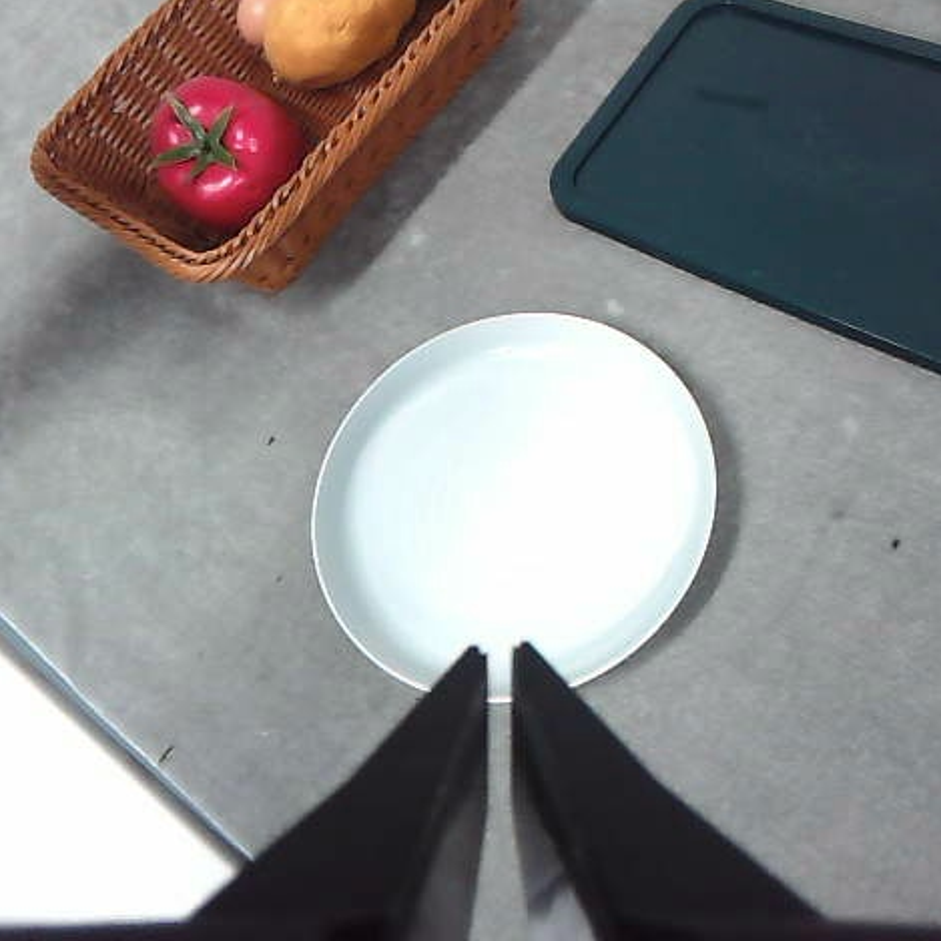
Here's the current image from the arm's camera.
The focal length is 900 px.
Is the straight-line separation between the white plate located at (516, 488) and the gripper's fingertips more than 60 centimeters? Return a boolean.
false

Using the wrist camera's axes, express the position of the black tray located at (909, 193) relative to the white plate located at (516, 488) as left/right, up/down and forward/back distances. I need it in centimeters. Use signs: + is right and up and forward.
(18.4, 13.8, 0.7)

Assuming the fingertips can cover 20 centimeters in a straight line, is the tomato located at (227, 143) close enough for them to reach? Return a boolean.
false

